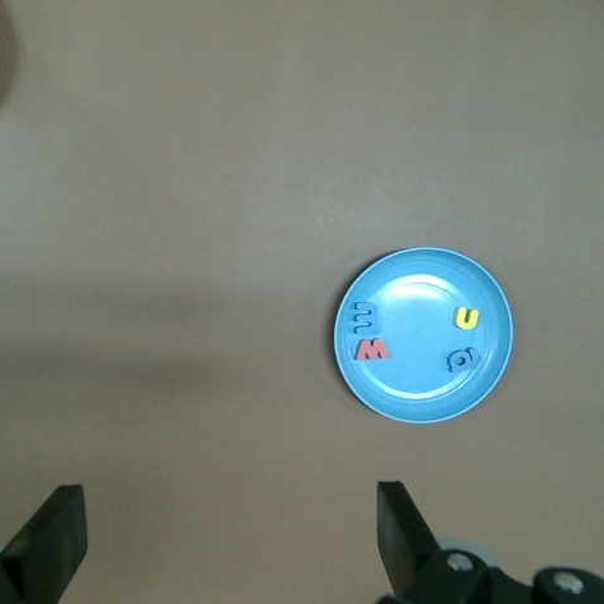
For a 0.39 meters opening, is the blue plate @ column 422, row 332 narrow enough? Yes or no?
Yes
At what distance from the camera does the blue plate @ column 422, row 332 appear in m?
Around 0.561 meters
